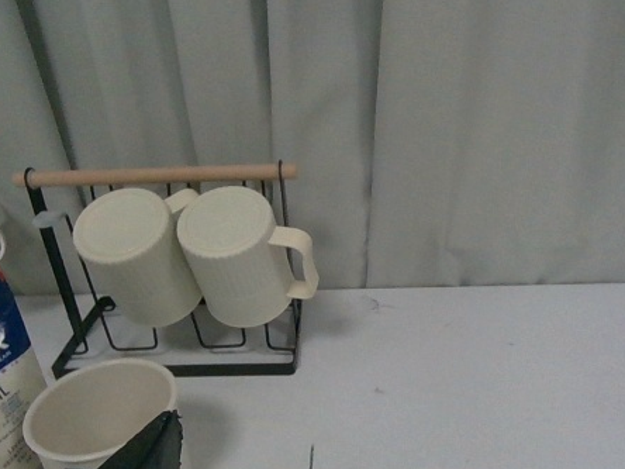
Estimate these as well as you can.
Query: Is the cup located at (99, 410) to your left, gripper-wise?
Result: Yes
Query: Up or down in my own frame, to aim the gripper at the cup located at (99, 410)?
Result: You'd move down.
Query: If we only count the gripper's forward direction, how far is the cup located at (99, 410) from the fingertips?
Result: 0.237 meters more.
